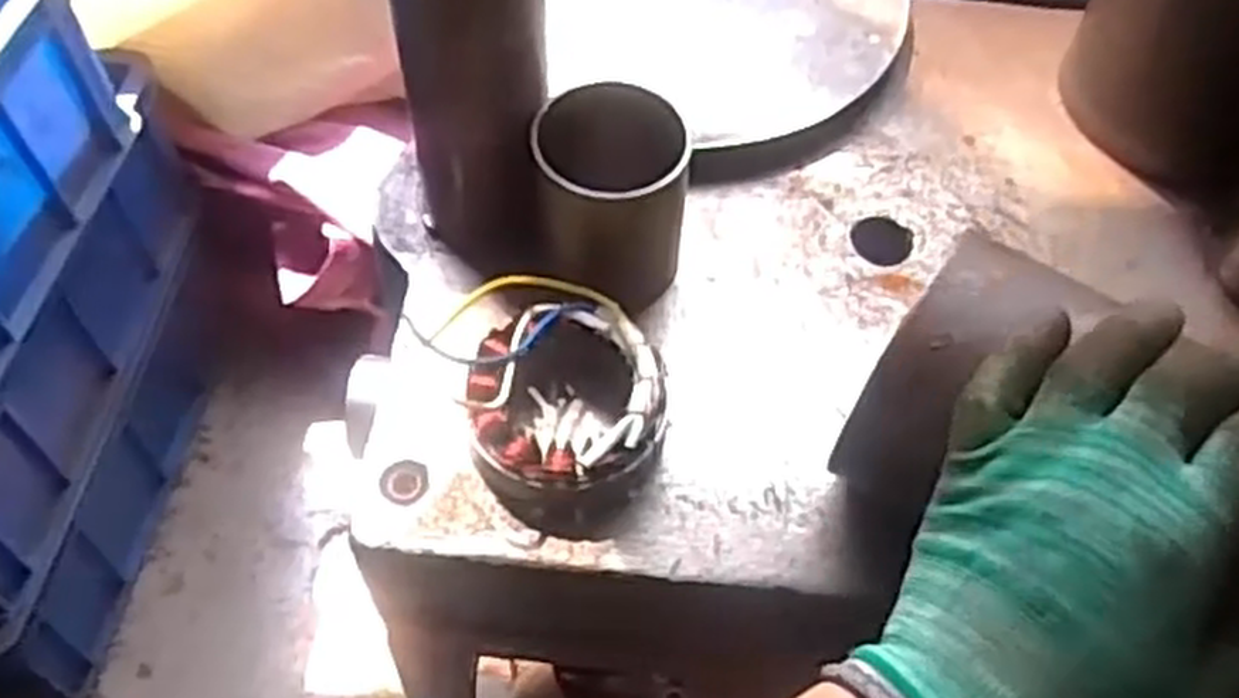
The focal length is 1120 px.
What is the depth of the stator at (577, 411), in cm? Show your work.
Edges: (576, 312), (576, 538)
Actual size ≈ 9.6 cm
Size in pixels = 538 - 312 = 226 px
Depth = focal length * actual size / size in pixels = 1120 * 9.6 / 226 = 47.6 cm
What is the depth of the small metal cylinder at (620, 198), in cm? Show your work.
Edges: (626, 83), (626, 312)
Actual size ≈ 10.4 cm
Size in pixels = 312 - 83 = 229 px
Depth = focal length * actual size / size in pixels = 1120 * 10.4 / 229 = 50.9 cm
